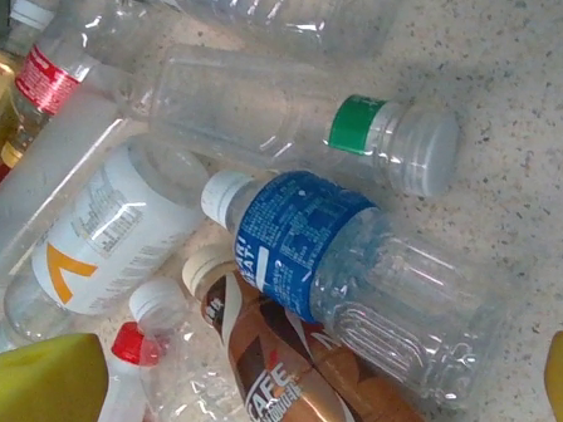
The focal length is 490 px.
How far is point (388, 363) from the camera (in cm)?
19.6
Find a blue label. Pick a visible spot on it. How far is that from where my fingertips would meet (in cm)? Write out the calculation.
Where the fingertips would meet: at (324, 358), depth ~ 9.3 cm
Blue label: at (292, 221), depth ~ 21.6 cm
Forward = object depth - fingertip depth = 21.6 - 9.3 = 12.3 cm
Right of the fingertips ~ -1.2 cm
Down from the fingertips ~ -1.5 cm
Straight-line distance = sqrt(forward**2 + right**2 + down**2) = sqrt(12.3**2 + (-1.2)**2 + (-1.5)**2) = 12.4 cm
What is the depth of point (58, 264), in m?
0.28
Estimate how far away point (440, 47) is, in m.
0.26
